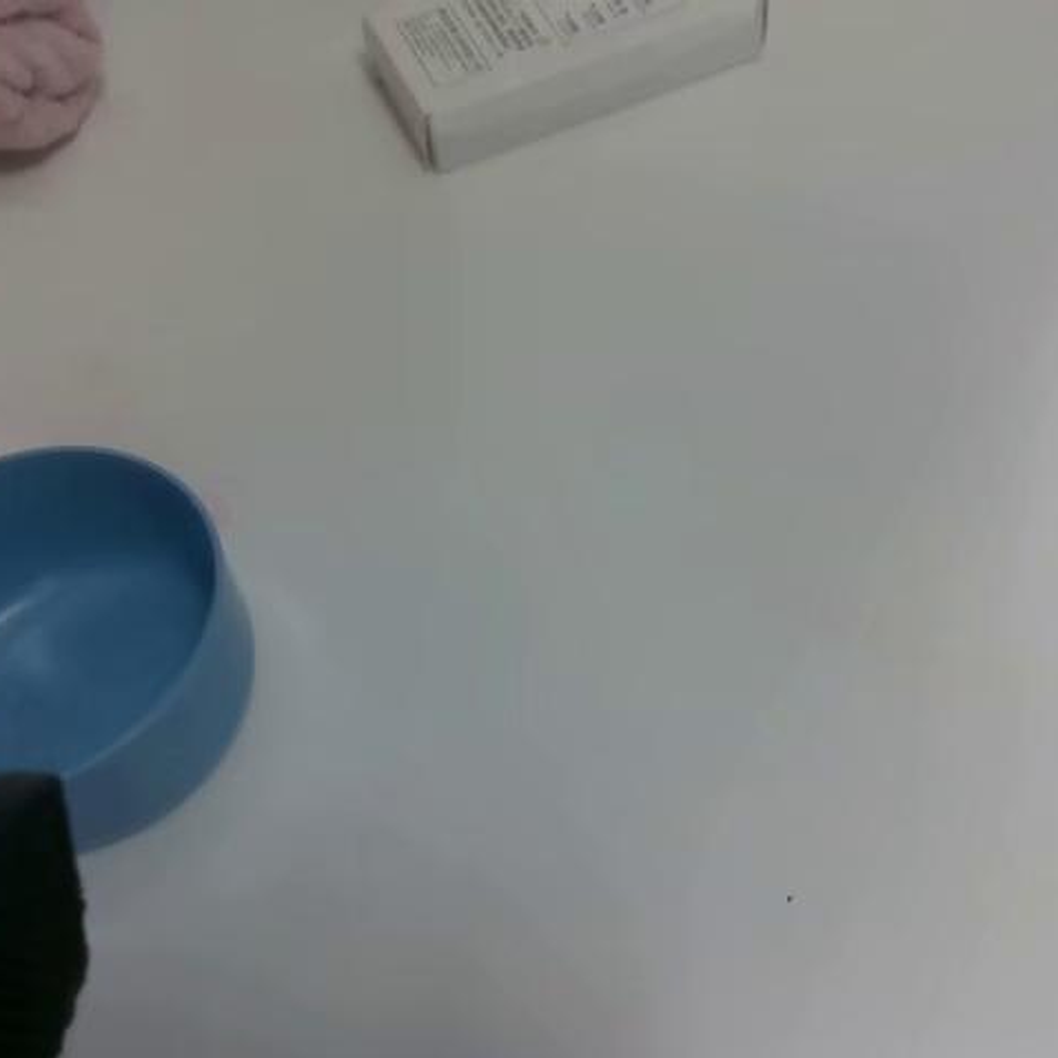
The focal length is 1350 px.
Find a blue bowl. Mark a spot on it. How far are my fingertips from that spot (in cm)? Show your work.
Where the fingertips would meet: at (642, 870), depth ≈ 12.0 cm
Blue bowl: at (54, 633), depth ≈ 42.7 cm
Forward = object depth − fingertip depth = 42.7 − 12.0 = 30.7 cm
Right of the fingertips ≈ -17.8 cm
Down from the fingertips ≈ 0.1 cm
Total distance = √(forward² + right² + down²) = √(30.7² + (-17.8)² + 0.1²) = 35.5 cm
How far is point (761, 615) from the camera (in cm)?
42.8
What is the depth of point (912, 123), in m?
0.566
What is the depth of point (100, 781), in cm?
35.1
